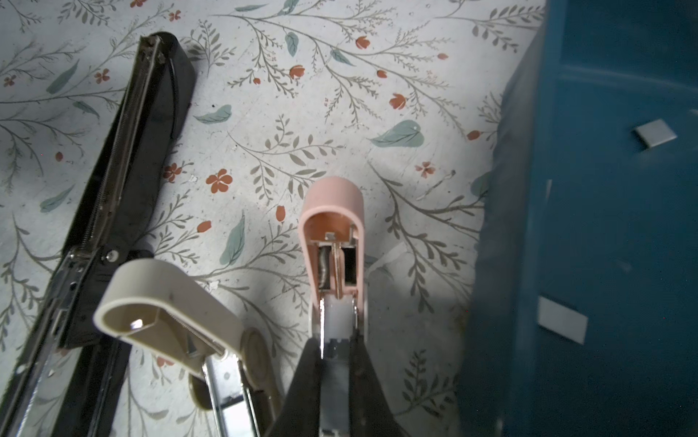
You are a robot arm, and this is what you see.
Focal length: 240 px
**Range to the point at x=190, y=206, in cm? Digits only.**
15.9

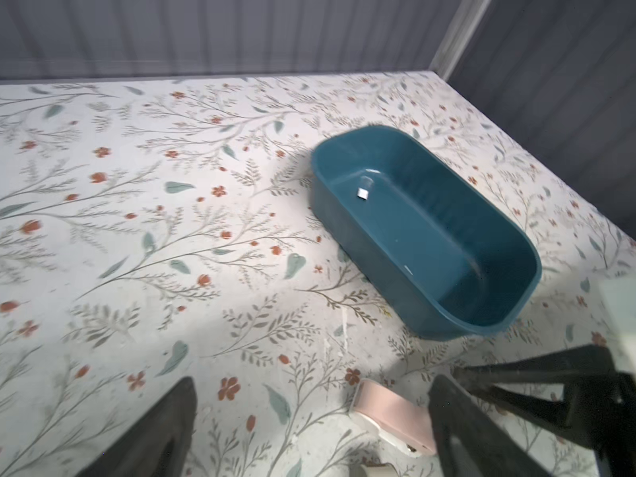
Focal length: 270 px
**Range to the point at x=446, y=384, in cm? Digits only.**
8.7

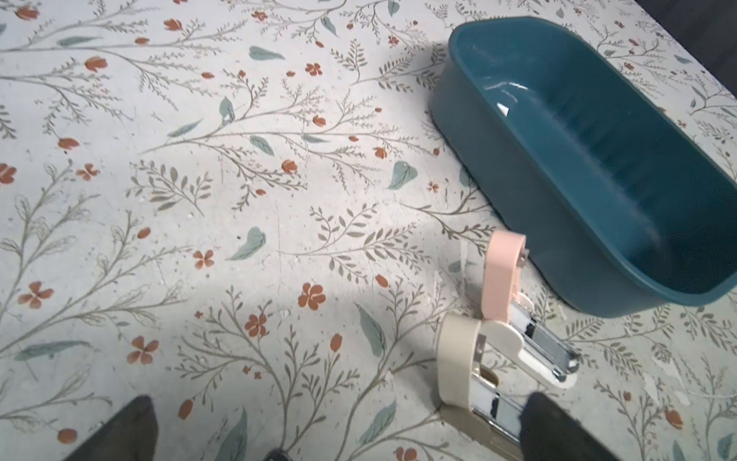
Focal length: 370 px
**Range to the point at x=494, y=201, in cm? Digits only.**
30.1

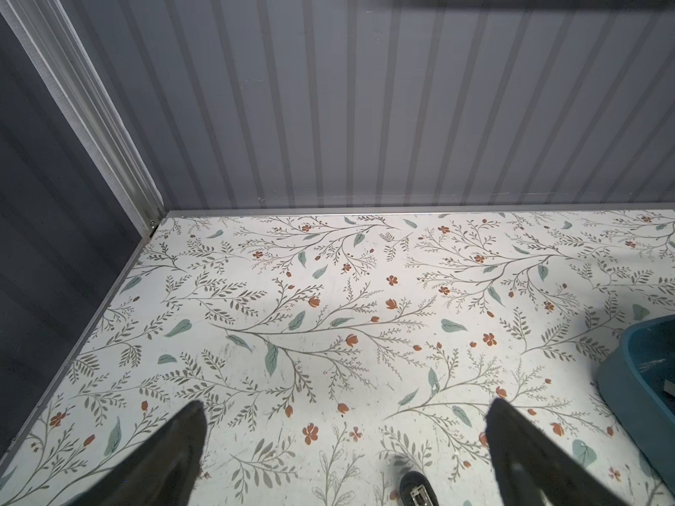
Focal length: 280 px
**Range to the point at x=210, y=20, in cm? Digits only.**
37.0

